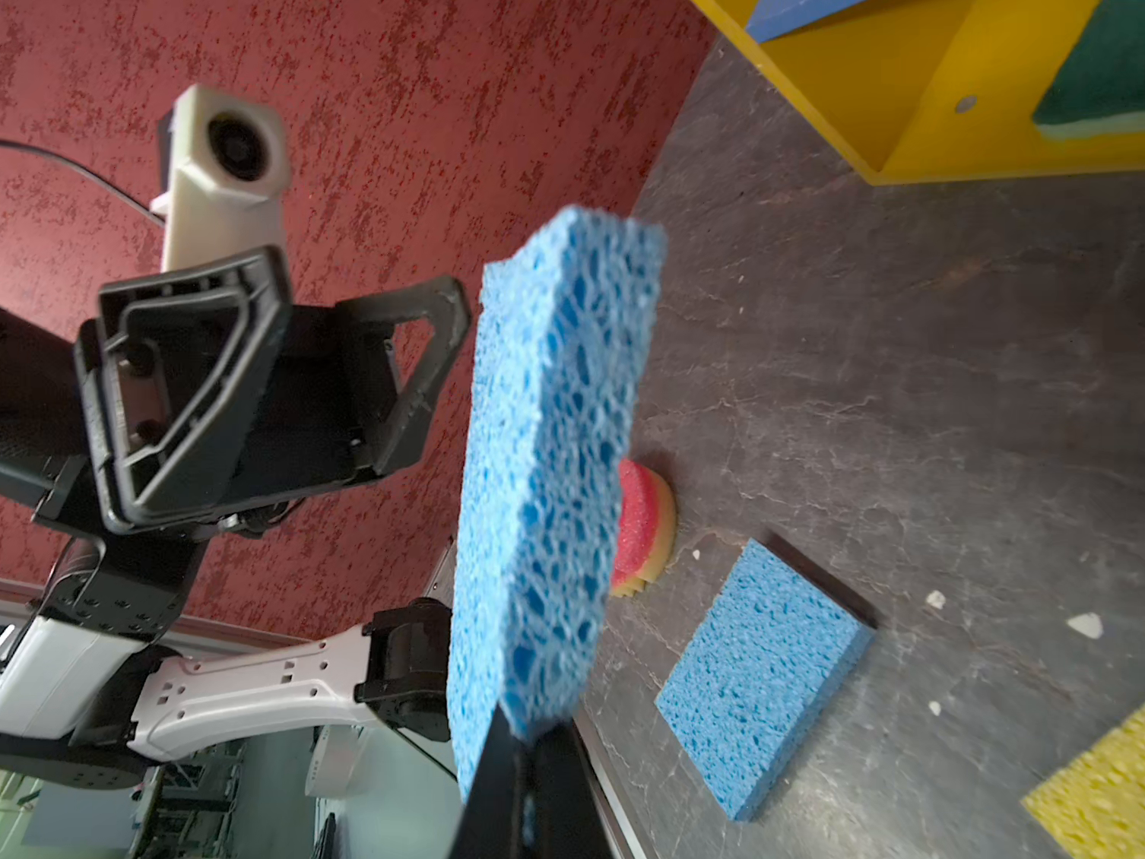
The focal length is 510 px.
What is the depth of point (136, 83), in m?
0.488
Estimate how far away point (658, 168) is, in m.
0.592
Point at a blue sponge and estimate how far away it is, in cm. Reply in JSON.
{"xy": [770, 656], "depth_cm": 27.8}
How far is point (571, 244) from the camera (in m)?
0.070
